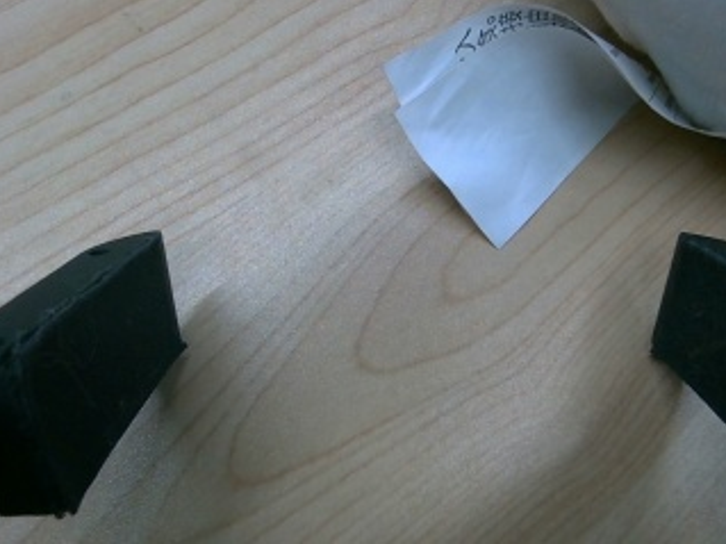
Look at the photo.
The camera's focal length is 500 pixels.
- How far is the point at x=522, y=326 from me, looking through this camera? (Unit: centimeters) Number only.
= 9.5
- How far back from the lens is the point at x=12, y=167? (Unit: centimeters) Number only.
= 11.3
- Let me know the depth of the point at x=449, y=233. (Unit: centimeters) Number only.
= 10.3
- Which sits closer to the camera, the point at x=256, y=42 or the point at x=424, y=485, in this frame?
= point at x=424, y=485
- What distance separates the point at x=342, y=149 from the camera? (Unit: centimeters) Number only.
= 11.2
